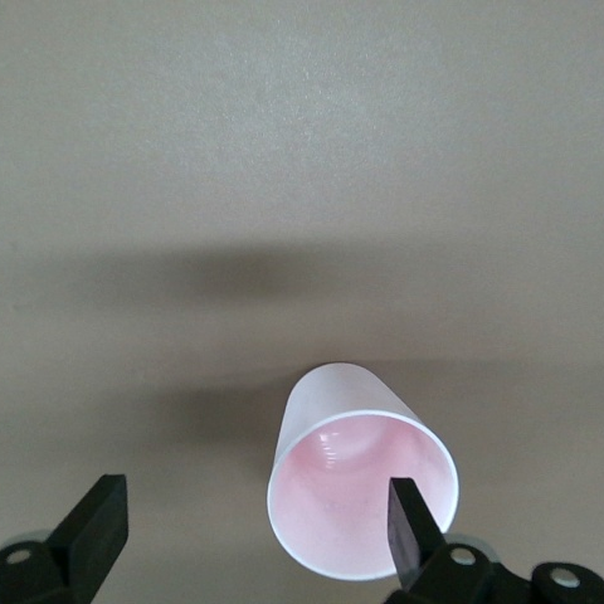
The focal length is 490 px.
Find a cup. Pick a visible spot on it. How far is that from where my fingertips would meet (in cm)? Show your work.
Where the fingertips would meet: pixel (258, 491), depth ≈ 16.4 cm
Cup: pixel (351, 437), depth ≈ 26.3 cm
Forward = object depth − fingertip depth = 26.3 − 16.4 = 9.9 cm
Right of the fingertips ≈ 4.4 cm
Down from the fingertips ≈ 0.8 cm
Distance = √(forward² + right² + down²) = √(9.9² + 4.4² + 0.8²) = 10.9 cm
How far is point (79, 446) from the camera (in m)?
0.26
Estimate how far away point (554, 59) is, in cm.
23.0
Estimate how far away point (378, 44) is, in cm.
22.6
